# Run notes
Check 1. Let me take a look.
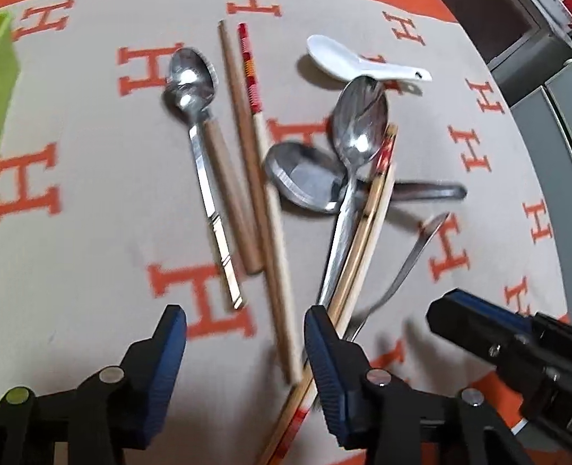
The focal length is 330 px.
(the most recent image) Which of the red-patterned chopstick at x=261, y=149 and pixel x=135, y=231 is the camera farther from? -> red-patterned chopstick at x=261, y=149
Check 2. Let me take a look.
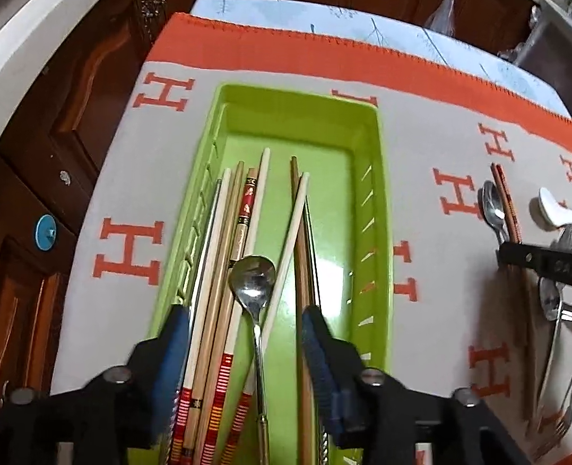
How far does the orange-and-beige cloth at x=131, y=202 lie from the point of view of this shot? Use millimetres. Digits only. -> 214
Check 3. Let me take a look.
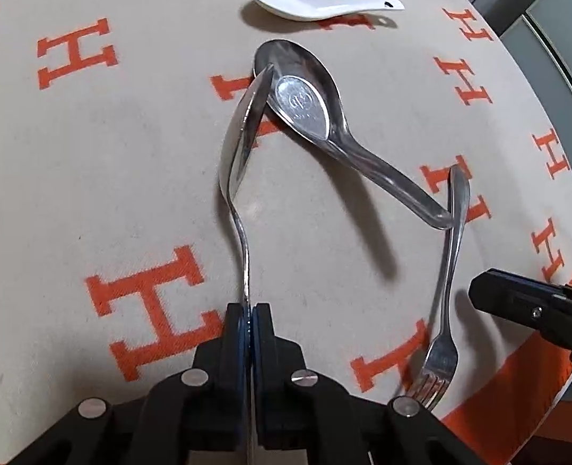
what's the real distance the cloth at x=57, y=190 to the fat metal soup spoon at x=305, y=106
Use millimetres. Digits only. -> 125
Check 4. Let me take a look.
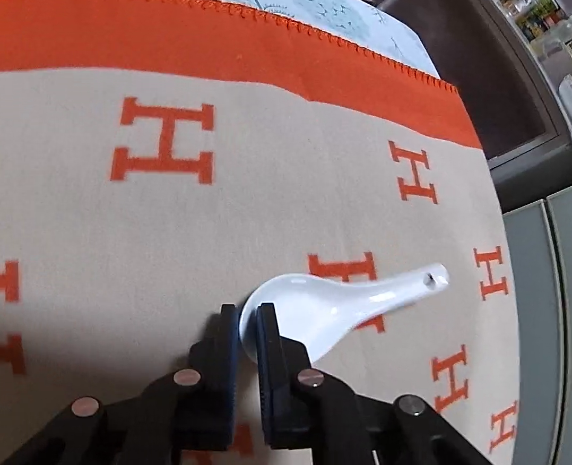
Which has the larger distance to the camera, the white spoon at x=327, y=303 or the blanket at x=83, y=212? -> white spoon
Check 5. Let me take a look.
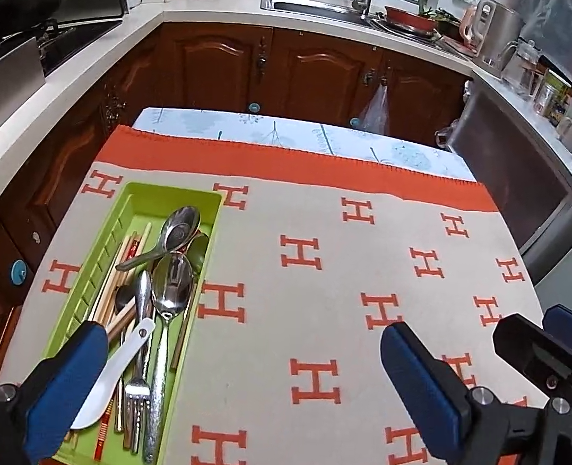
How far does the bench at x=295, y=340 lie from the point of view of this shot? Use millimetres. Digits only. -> 307
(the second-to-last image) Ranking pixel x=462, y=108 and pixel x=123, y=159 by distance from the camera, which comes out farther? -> pixel x=462, y=108
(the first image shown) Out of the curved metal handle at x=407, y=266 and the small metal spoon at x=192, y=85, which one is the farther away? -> curved metal handle
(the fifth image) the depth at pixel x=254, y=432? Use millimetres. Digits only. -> 241
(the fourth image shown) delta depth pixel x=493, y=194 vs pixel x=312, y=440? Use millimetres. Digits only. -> 213
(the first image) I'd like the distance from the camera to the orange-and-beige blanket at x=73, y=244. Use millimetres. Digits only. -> 142
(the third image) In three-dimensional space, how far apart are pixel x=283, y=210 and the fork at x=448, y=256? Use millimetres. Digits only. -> 95
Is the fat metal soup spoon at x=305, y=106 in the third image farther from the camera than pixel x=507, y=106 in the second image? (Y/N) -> N.
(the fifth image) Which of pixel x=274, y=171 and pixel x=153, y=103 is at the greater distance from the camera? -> pixel x=153, y=103
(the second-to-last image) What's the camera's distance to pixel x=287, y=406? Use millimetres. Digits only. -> 74
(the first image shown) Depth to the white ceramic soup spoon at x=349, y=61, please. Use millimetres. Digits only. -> 228
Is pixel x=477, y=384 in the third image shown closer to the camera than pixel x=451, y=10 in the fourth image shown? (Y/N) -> Y.
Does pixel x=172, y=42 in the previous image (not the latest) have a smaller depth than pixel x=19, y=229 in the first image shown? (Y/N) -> N.
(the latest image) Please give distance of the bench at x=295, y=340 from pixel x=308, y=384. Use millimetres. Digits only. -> 46
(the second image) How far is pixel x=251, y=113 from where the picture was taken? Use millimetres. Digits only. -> 236
